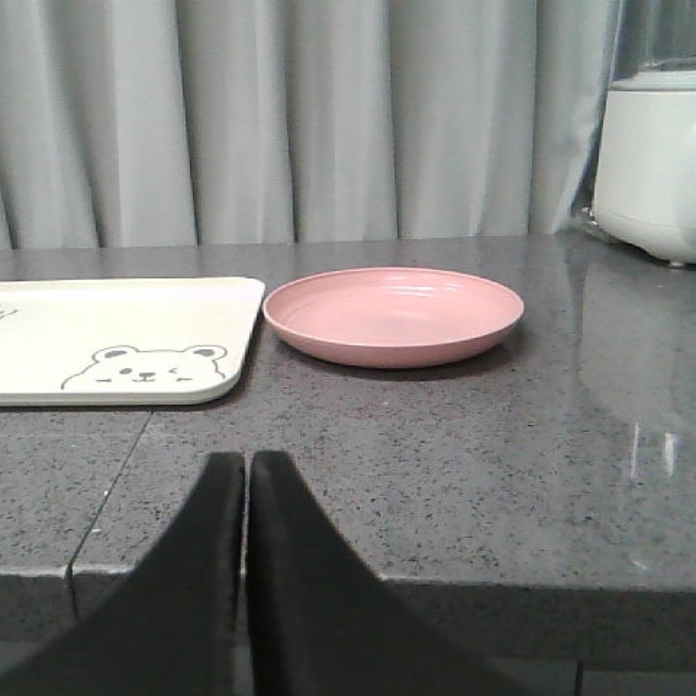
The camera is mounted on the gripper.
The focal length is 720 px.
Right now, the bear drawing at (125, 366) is 42.2 cm from the gripper tips.
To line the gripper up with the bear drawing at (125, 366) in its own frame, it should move 8.8 cm left and 14.9 cm down.
